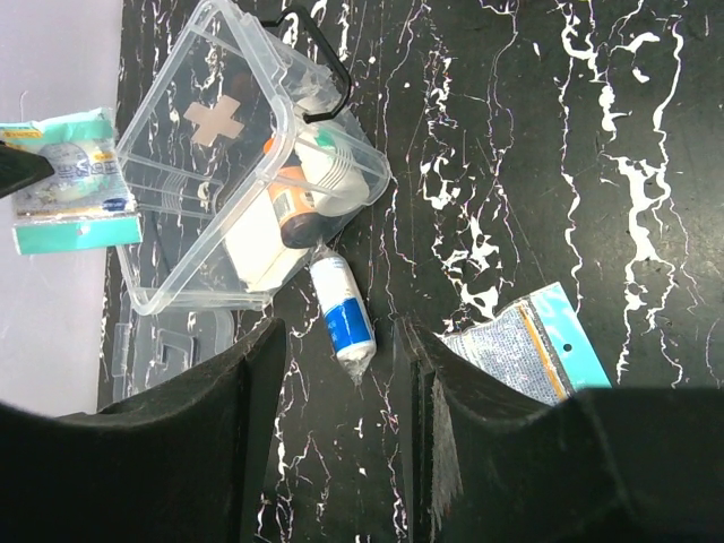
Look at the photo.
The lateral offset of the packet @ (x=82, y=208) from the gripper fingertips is 0.187 metres to the left.
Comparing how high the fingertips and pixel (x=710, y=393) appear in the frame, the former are higher.
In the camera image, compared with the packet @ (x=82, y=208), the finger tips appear lower.
